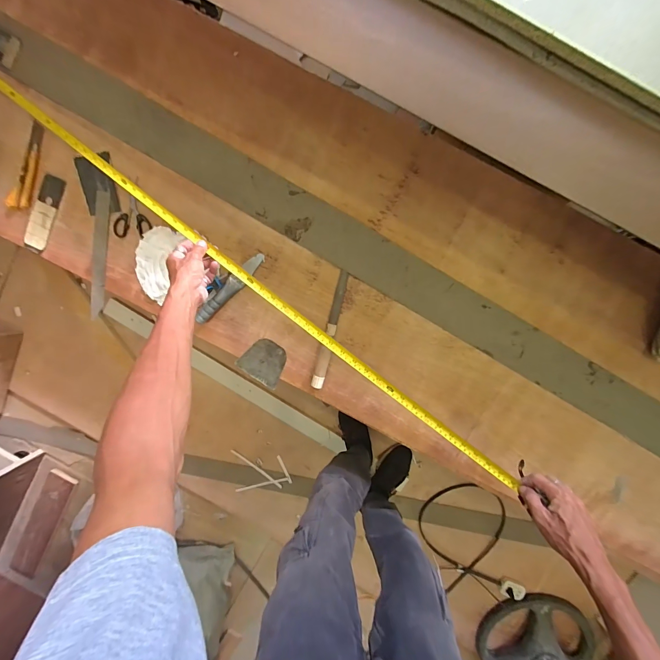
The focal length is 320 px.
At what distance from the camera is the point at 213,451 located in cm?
115.1

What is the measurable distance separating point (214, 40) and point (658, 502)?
1.39m

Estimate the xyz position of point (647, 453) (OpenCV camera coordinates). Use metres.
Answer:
(0.701, 0.273, 0.700)

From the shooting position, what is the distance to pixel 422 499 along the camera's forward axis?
1.13 metres

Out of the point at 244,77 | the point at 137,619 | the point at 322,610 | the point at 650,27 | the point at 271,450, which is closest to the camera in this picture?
the point at 137,619

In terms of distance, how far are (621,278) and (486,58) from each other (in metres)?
0.51

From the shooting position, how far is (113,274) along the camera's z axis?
73.1cm

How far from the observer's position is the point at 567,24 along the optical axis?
369 mm

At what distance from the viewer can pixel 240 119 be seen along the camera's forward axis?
66.3 cm

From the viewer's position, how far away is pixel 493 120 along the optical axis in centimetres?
40.9

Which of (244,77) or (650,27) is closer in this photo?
(650,27)

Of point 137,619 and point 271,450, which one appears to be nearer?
point 137,619

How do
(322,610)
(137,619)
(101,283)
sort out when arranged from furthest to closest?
(101,283) → (322,610) → (137,619)

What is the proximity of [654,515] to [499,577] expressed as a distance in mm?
657

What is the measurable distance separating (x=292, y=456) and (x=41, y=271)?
3.624 ft

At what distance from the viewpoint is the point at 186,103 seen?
67.0cm

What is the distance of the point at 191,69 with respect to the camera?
656mm

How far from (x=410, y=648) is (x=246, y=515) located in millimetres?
847

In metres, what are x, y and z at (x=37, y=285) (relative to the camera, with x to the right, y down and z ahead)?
(-1.058, -0.161, 1.152)

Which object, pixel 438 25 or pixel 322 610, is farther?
pixel 322 610

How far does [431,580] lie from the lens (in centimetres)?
61.6

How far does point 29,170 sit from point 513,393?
46.65 inches

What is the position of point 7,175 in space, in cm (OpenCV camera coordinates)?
(-72.3, -34.5, 71.3)
